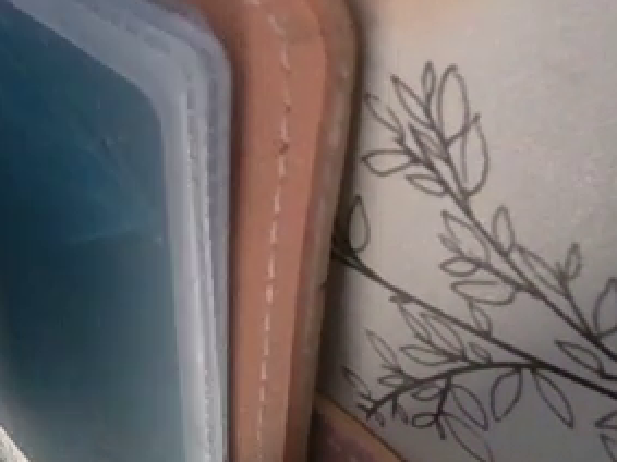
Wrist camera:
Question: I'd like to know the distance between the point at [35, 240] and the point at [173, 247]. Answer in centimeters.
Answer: I get 2.6 centimeters.

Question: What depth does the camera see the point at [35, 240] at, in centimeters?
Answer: That's 9.6 centimeters.

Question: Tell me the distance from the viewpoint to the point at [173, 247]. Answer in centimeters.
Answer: Somewhere near 7.6 centimeters.

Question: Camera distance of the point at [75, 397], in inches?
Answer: Around 4.3 inches.

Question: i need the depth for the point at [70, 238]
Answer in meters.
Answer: Close to 0.090 meters.

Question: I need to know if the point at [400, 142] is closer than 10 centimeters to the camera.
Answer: Yes

